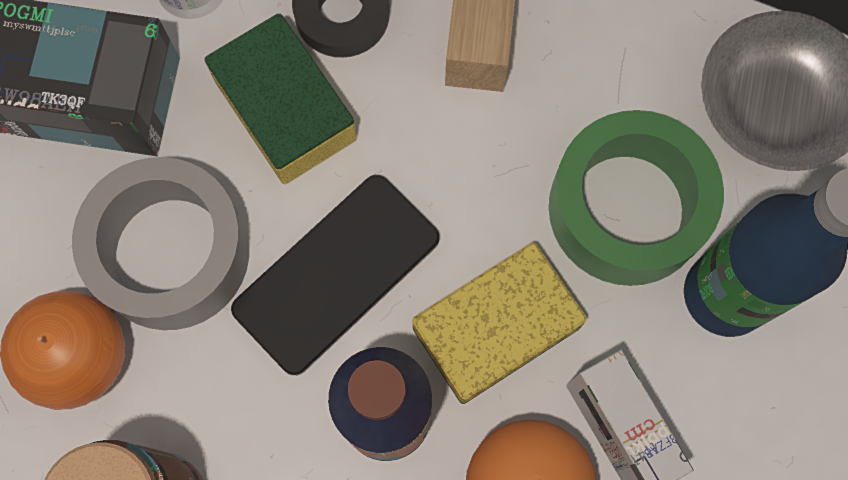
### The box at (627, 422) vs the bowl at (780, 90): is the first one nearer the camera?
Yes.

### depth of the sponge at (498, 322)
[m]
~0.708 m.

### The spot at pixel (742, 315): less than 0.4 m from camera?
No.

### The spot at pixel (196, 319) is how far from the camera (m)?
~0.728 m.

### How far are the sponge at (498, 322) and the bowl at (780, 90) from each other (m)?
~0.269 m.

